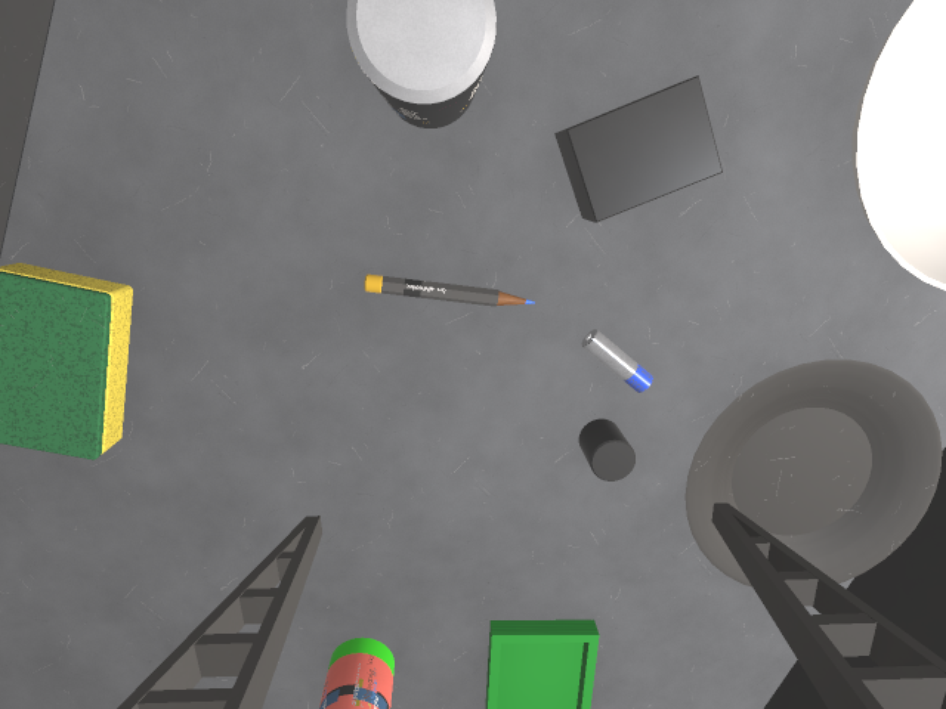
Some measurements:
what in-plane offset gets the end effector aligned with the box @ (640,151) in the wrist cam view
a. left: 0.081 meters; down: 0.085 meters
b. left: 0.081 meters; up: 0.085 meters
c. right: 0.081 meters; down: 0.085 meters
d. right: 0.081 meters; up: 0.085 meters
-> d
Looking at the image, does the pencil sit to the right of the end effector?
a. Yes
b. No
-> b
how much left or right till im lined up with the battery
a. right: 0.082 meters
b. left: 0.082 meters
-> a
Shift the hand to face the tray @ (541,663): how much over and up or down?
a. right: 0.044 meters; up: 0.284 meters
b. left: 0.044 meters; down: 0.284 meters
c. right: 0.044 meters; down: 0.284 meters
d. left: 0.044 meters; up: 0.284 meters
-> c
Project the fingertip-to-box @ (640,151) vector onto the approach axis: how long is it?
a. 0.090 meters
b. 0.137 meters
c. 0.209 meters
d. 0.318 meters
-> c
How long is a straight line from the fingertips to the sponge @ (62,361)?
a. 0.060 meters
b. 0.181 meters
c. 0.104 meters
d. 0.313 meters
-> d
